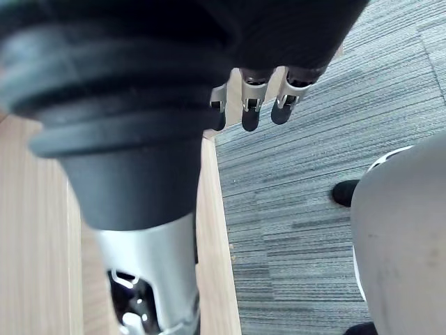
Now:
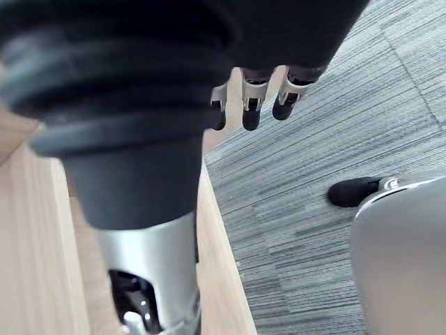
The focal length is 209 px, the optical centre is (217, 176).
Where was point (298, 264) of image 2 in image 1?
[290, 255]
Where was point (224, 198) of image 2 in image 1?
[227, 180]
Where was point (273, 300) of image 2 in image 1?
[259, 285]
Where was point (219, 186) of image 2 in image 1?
[224, 168]
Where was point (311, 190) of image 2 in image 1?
[316, 185]
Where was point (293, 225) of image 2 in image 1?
[292, 217]
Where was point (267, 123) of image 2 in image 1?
hidden
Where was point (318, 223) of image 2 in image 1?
[317, 218]
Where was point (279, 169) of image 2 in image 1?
[288, 160]
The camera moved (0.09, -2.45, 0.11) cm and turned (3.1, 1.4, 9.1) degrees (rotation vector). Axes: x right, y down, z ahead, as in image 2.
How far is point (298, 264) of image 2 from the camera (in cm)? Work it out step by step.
Same point in image 1: (290, 255)
Lens distortion: small
Without the rotation = (290, 255) rotated by (-3.1, -1.4, -9.1) degrees = (298, 255)
Shift in y = 255 - 264 = -9 px, too small to triangulate
Depth: about 56.9 cm
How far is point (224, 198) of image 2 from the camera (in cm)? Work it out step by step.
Same point in image 1: (227, 180)
Lens distortion: small
Without the rotation = (227, 180) rotated by (-3.1, -1.4, -9.1) degrees = (223, 190)
Shift in y = 190 - 198 = -8 px, too small to triangulate
Depth: about 70.4 cm
